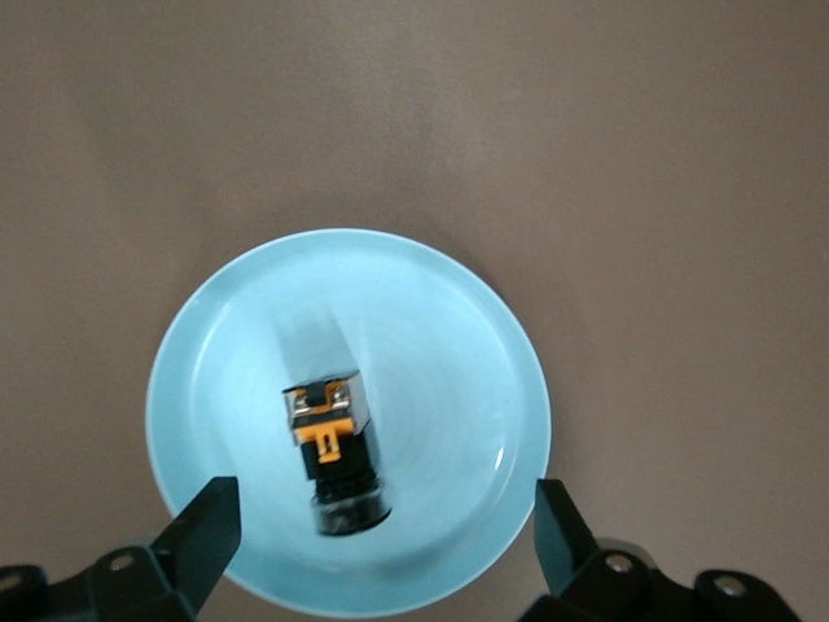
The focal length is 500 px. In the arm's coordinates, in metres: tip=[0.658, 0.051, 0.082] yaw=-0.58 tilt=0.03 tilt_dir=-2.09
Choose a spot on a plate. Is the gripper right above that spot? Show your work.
Plate: at (455, 350)
Spot straight below the gripper: (397, 424)
Gap right in the image ~ 0.029 m
Gap up in the image ~ 0.036 m
Image right, in the arm's axes = (cos(yaw), sin(yaw)) = (cos(-0.58), sin(-0.58)) = (0.836, -0.548)
Image up, in the arm's axes = (-sin(yaw), cos(yaw)) = (0.548, 0.836)
Move = gap right * image right + gap up * image up = 0.029 * (0.836, -0.548) + 0.036 * (0.548, 0.836) = (0.044, 0.014) m
Goal = tip + move = (0.658, 0.051) + (0.044, 0.014) = (0.702, 0.065) m
Length of the move = sqrt(0.044**2 + 0.014**2) = 0.046 m
Lined up (within 0.02 m)? 0.046 >= 0.02, so no
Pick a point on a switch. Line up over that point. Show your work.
Switch: at (330, 441)
Spot straight below the gripper: (397, 424)
Gap right in the image ~ -0.027 m
Gap up in the image ~ 0.004 m
Image right, in the arm's axes = (cos(yaw), sin(yaw)) = (cos(-0.58), sin(-0.58)) = (0.836, -0.548)
Image up, in the arm's axes = (-sin(yaw), cos(yaw)) = (0.548, 0.836)
Move = gap right * image right + gap up * image up = -0.027 * (0.836, -0.548) + 0.004 * (0.548, 0.836) = (-0.020, 0.018) m
Goal = tip + move = (0.658, 0.051) + (-0.020, 0.018) = (0.638, 0.069) m
Length of the move = sqrt((-0.020)**2 + 0.018**2) = 0.027 m
Lined up before moving (within 0.02 m)? 0.027 >= 0.02, so no
